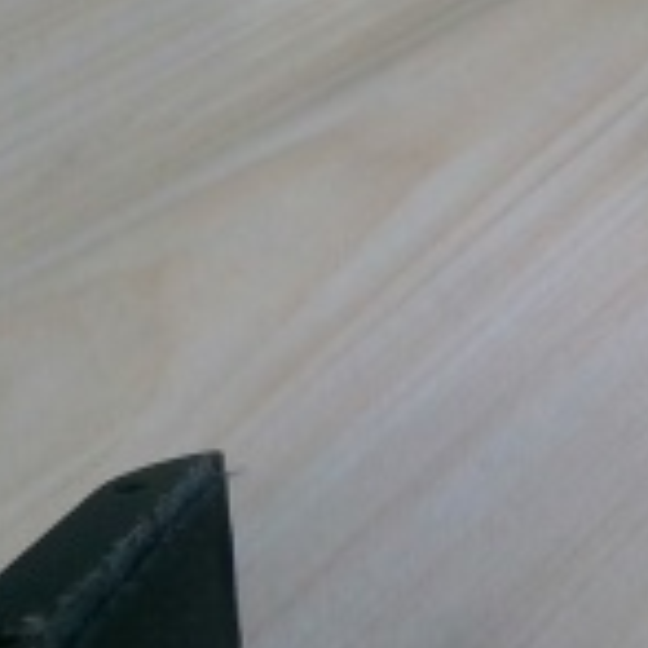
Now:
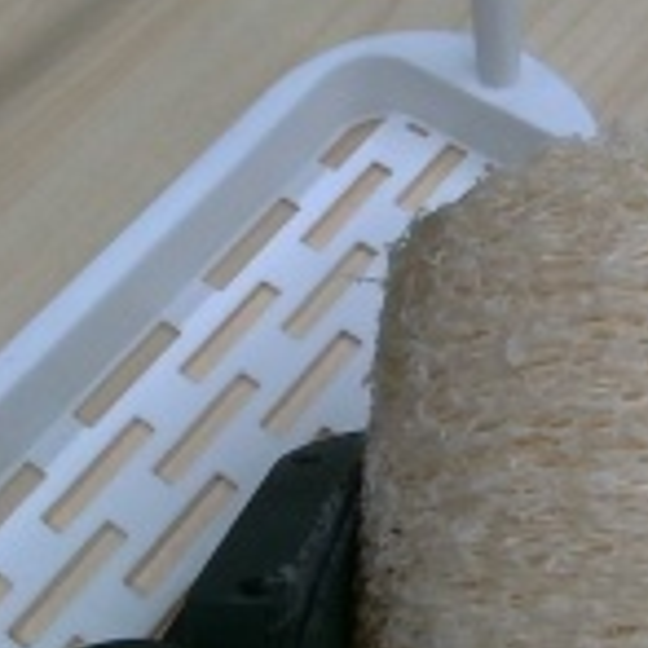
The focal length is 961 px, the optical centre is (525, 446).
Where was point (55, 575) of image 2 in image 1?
out of view
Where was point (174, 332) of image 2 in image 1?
out of view
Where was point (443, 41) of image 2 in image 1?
out of view
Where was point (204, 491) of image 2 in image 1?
out of view
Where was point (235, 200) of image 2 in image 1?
out of view
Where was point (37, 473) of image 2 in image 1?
out of view
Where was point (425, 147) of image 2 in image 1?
out of view
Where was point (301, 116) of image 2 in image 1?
out of view
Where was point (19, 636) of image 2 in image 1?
out of view
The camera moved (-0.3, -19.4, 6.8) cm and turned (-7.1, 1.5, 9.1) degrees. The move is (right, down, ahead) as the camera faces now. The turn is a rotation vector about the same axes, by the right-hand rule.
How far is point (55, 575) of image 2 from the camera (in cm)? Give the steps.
In image 1: out of view, so can't triangulate
Estimated depth ≈ 14.7 cm
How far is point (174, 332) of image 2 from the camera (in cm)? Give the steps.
In image 1: out of view, so can't triangulate
Estimated depth ≈ 16.4 cm
